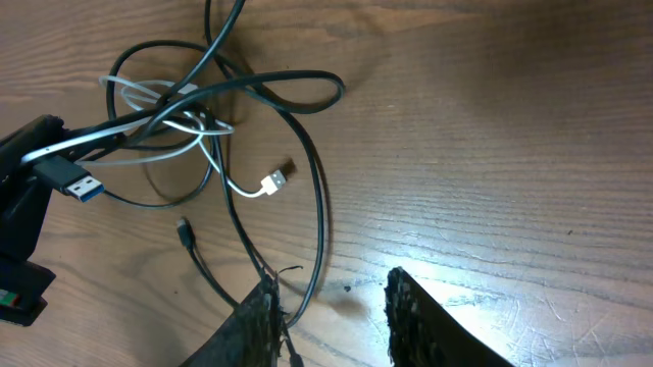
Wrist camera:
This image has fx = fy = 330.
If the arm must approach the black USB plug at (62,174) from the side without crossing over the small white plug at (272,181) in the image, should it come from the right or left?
Left
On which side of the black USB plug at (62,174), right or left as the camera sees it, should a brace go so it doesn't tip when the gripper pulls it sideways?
Right
